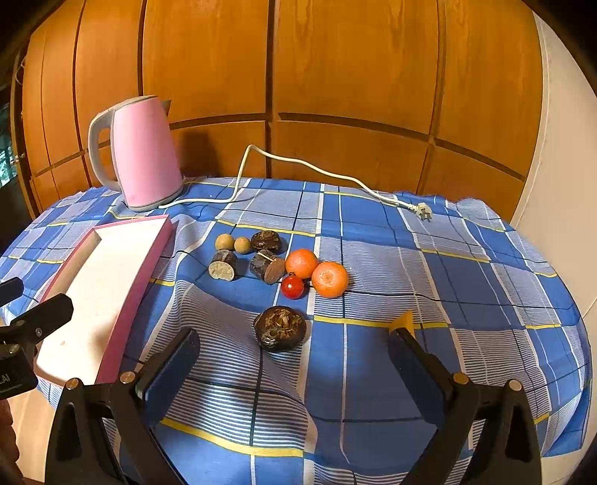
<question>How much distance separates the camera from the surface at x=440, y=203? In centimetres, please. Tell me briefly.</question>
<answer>Approximately 49.4cm.</answer>
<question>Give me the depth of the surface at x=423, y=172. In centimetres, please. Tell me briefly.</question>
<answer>I'd say 48.0cm.</answer>
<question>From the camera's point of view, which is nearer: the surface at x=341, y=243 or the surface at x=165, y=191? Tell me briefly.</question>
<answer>The surface at x=341, y=243 is nearer the lens.</answer>
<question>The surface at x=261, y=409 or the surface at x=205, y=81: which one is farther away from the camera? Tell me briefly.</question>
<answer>The surface at x=205, y=81 is deeper.</answer>
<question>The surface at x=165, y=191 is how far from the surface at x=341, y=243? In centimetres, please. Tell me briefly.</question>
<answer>Roughly 37.1cm in a straight line.</answer>
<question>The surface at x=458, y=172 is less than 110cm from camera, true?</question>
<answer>yep</answer>
